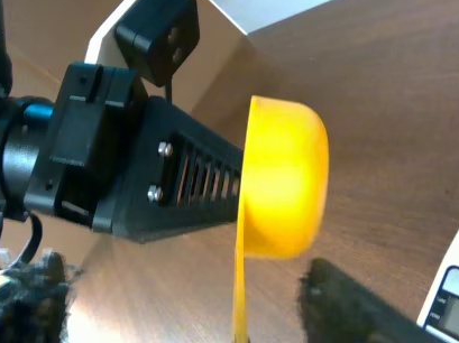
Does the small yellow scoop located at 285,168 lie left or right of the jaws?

Right

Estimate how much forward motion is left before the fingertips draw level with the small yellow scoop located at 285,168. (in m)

0.034 m

